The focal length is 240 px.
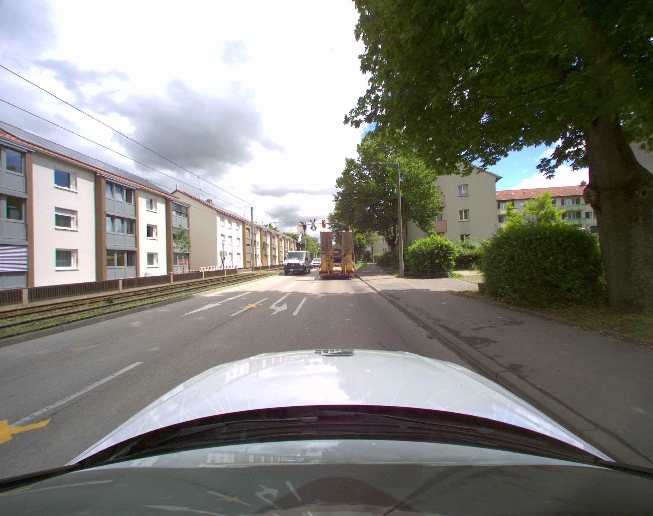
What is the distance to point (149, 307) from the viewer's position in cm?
774

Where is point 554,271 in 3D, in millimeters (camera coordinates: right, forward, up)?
(5122, 5596, -351)

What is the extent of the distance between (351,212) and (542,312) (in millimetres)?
20106

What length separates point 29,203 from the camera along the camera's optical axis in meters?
13.8

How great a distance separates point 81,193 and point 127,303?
13.5 meters

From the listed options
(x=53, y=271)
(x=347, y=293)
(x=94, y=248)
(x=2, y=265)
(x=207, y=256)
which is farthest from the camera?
(x=207, y=256)

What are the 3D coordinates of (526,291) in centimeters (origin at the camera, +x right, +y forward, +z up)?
(469, 586, -82)

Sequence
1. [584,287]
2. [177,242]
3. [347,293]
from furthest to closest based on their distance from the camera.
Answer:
[177,242]
[347,293]
[584,287]

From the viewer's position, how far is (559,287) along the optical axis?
538 centimetres

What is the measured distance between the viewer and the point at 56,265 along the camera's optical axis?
611 inches

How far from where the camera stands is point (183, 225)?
89.5ft

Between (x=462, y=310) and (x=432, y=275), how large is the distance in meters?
9.71

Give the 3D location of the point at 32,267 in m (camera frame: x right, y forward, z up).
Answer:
(-17.00, 13.93, -0.64)

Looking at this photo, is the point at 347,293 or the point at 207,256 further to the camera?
the point at 207,256

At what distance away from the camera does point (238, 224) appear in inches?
1669

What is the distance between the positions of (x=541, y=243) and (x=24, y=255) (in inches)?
920

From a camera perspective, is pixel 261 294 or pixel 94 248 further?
pixel 94 248

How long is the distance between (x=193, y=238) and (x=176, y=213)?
9.71 meters

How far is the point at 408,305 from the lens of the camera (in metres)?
7.16

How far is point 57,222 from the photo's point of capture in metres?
15.9

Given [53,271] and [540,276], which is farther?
[53,271]

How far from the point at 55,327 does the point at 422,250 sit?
16.2m

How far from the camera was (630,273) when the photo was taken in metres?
4.62
